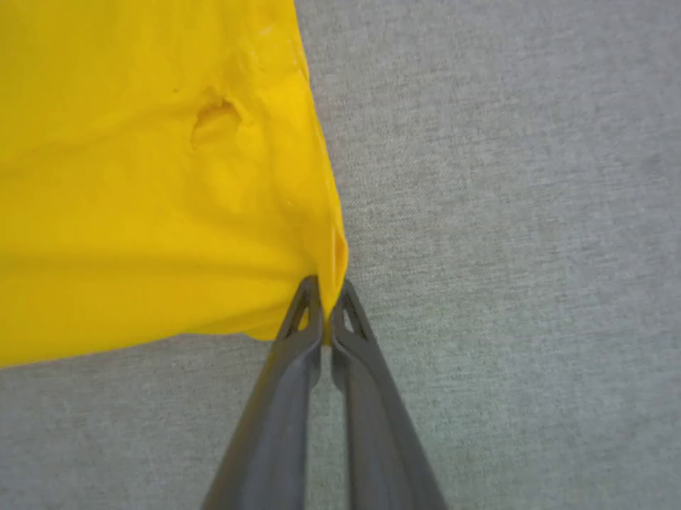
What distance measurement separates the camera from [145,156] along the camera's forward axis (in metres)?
0.112

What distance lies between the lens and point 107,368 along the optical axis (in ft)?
0.360

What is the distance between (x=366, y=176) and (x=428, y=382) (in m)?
0.068

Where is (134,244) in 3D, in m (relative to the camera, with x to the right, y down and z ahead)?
(-0.065, -0.003, 0.106)

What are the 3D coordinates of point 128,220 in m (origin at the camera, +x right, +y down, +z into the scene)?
(-0.069, -0.011, 0.109)

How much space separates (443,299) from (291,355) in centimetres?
5.6

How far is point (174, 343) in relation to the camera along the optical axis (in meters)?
0.110

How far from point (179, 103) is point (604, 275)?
146 millimetres

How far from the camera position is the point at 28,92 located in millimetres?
117

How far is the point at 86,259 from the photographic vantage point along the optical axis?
10.9cm

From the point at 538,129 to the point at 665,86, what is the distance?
0.153 ft

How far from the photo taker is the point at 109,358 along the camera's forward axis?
0.361 ft

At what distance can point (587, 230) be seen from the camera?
0.113m

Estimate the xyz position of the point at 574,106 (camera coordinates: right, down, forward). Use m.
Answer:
(0.076, -0.048, 0.118)

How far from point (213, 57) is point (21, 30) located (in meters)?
0.078

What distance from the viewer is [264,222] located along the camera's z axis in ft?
0.349

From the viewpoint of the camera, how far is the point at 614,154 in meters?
0.116

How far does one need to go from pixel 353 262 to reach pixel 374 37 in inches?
3.03
